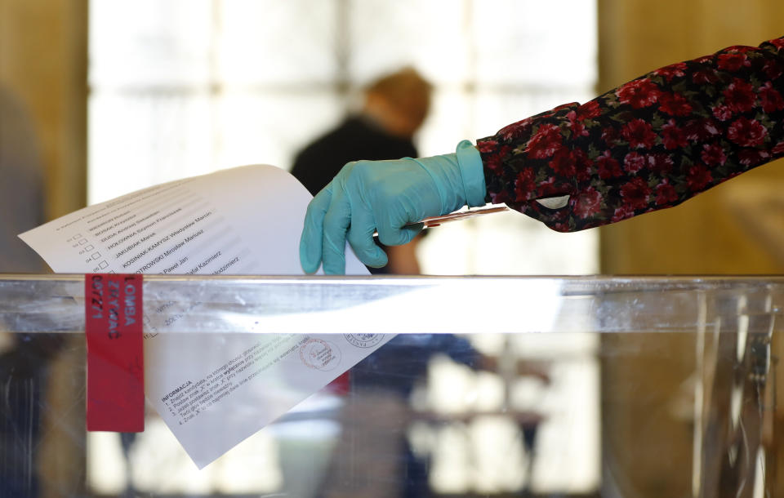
Query: Of the two, the red seal sticker and the teal latex glove, which one is farther back?
Result: teal latex glove
Query: Of the two, pixel x=626, y=127 and pixel x=57, y=415, which one is farther back?
Result: pixel x=626, y=127
Query: How far from the camera would you say pixel x=310, y=340 is? Measure in cm. Just the number.
Result: 73.9
Query: what is distance of pixel x=286, y=373 to the camera
Measure in cm. Just the number.
Result: 74.2
Query: Find the distance between the teal latex glove at x=386, y=206 and pixel x=286, y=373. Measure in cm. Just the number.
Result: 22.8
Query: Say how far pixel x=310, y=340 is from the red seal sticker at x=113, y=352. Measure in cm. Just the number.
Result: 15.3
